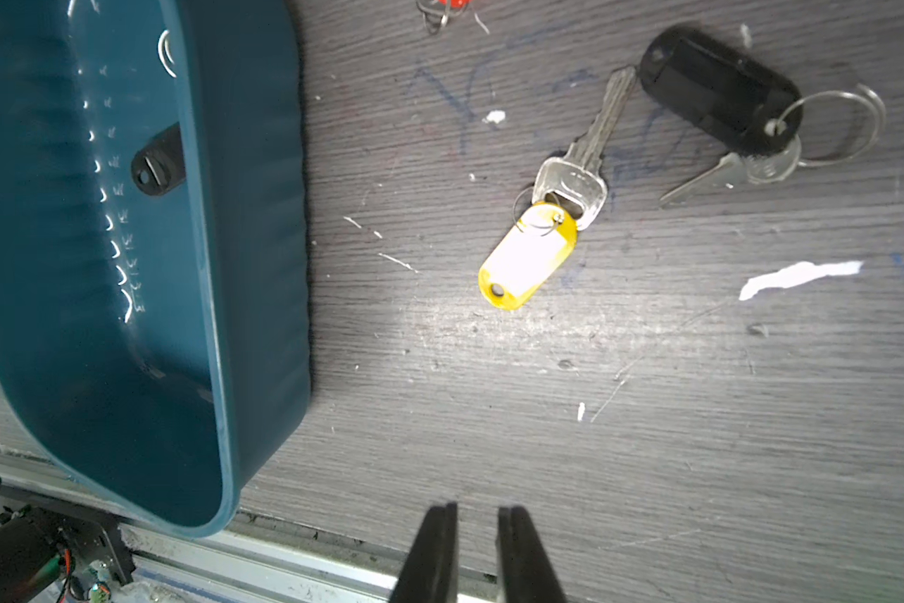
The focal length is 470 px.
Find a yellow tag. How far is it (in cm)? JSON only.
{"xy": [536, 244], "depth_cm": 17.7}
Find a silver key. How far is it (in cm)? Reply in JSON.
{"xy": [569, 179], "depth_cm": 17.0}
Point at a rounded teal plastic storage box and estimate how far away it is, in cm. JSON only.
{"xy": [141, 300], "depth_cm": 27.2}
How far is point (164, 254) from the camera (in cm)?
25.8
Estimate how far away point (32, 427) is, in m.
0.24
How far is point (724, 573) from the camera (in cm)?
19.4
